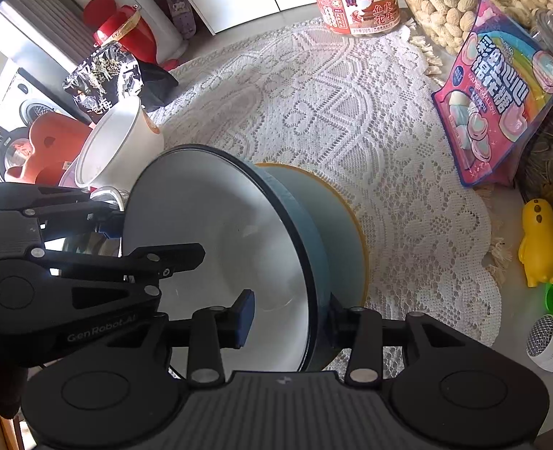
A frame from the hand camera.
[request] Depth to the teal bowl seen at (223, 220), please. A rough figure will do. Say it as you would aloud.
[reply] fifteen centimetres
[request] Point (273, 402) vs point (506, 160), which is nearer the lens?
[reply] point (273, 402)
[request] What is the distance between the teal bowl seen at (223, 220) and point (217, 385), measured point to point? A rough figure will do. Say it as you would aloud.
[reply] eleven centimetres
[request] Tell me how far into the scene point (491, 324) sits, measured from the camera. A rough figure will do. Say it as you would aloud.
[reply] fourteen centimetres
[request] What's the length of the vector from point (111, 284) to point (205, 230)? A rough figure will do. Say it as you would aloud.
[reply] seven centimetres
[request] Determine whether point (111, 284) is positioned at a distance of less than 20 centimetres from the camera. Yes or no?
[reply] yes
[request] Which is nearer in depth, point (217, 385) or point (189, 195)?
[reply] point (217, 385)
